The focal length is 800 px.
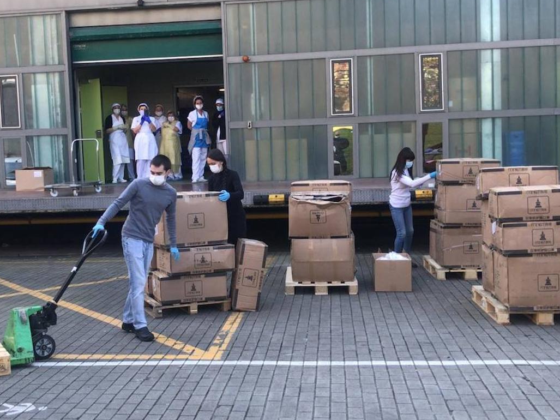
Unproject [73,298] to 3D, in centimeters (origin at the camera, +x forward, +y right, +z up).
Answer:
(1046, -271, -116)

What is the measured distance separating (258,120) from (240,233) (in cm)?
763

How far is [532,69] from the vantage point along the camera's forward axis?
55.9ft

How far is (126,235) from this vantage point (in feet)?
26.5

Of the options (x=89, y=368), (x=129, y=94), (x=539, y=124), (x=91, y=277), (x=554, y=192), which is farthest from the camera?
(x=129, y=94)

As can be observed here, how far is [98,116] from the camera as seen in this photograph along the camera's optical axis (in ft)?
67.3

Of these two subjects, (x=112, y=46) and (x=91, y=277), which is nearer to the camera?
(x=91, y=277)

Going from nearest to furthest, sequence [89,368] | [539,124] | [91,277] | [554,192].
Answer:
[89,368] < [554,192] < [91,277] < [539,124]

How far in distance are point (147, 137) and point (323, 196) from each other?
7.78 metres

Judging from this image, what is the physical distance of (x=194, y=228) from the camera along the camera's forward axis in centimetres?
929

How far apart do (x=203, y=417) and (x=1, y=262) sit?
9.63 m

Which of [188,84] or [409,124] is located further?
[188,84]

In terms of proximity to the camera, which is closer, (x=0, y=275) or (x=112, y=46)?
(x=0, y=275)

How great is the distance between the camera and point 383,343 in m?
7.83

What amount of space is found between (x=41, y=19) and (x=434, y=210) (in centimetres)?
1056

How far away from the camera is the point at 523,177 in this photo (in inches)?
388

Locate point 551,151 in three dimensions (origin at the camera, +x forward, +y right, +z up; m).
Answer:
(17.07, 5.63, 1.21)

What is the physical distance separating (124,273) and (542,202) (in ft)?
21.9

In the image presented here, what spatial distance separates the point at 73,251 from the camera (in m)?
15.4

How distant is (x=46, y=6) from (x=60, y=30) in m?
0.62

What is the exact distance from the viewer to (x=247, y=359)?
23.9 ft

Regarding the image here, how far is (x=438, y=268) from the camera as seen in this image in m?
11.3

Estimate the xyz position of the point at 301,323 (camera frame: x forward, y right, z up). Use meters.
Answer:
(8.79, 0.23, -1.24)
